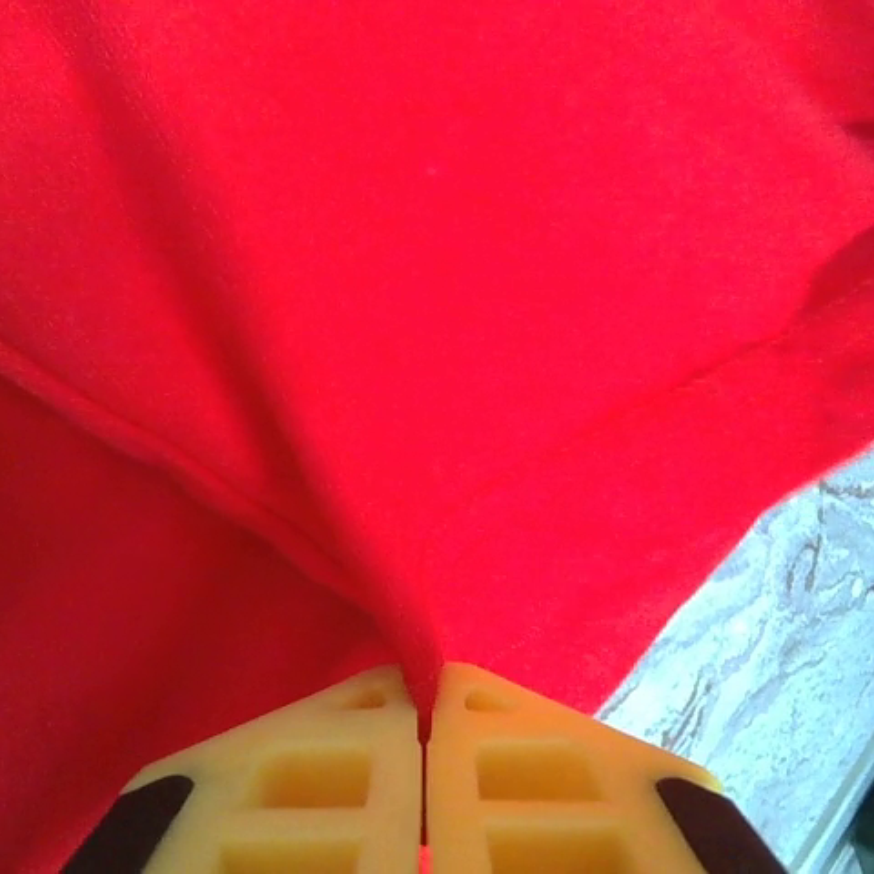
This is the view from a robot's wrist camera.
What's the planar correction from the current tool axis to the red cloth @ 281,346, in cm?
left 2.0 centimetres, then up 4.0 centimetres
